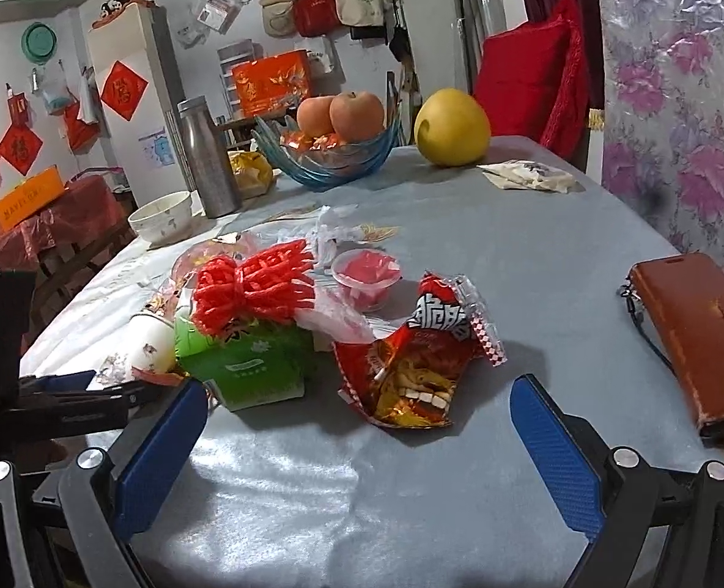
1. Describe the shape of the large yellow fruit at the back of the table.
It is round, like a slightly uneven ball.
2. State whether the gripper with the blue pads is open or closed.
It is open.
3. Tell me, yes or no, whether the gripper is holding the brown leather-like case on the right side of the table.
No, it isn't.
4. What's the camera's distance to the spot at pixel x=437, y=30?
182 centimeters.
5. The spot at pixel x=127, y=363 and the spot at pixel x=337, y=576: which of them is farther from the lens?
The spot at pixel x=127, y=363.
